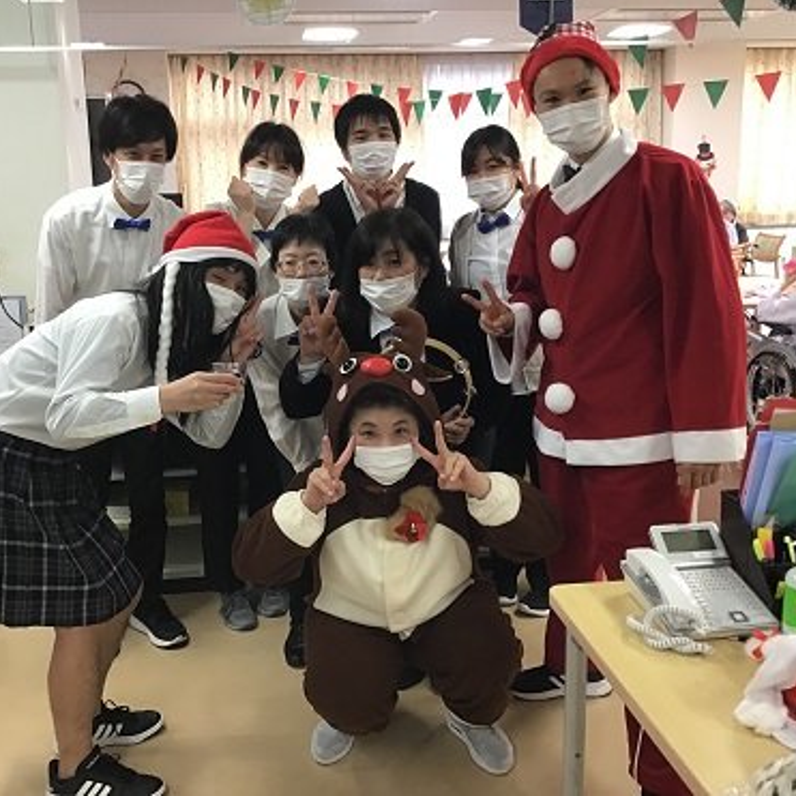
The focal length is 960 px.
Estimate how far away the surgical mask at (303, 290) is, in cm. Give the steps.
Opposite edges: (276, 292), (329, 288)
Real size across the line of sight ≈ 14.1 cm
Size in pixels = √((329 - 276)² + (292 - 288)²) = 53 px
Distance = focal length · real size / size in pixels = 960 · 14.1 / 53 = 255.4 cm
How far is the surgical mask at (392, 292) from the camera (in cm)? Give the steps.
Opposite edges: (359, 291), (417, 291)
Real size across the line of sight ≈ 14.9 cm
Size in pixels = 417 - 359 = 58 px
Distance = focal length · real size / size in pixels = 960 · 14.9 / 58 = 246.6 cm
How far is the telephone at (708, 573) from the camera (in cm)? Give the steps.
Opposite edges: (654, 526), (725, 637)
Real size across the line of sight ≈ 21.5 cm
Size in pixels = √((725 - 654)² + (637 - 526)²) = 132 px
Distance = focal length · real size / size in pixels = 960 · 21.5 / 132 = 156.4 cm
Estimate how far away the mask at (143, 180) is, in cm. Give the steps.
Opposite edges: (115, 182), (163, 182)
Real size across the line of sight ≈ 13.0 cm
Size in pixels = 163 - 115 = 48 px
Distance = focal length · real size / size in pixels = 960 · 13.0 / 48 = 260.0 cm
